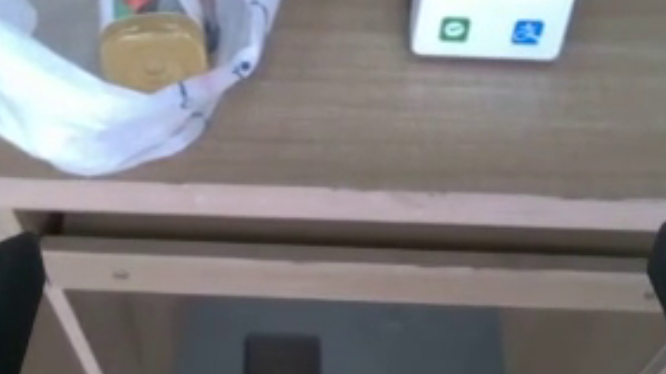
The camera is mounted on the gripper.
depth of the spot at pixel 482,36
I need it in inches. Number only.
20.5
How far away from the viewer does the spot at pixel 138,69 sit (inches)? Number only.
17.9
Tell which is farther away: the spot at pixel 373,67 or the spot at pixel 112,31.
spot at pixel 373,67
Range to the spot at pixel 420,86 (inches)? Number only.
20.5
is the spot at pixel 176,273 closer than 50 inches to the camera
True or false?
True
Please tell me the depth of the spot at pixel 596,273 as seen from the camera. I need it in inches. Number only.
22.0
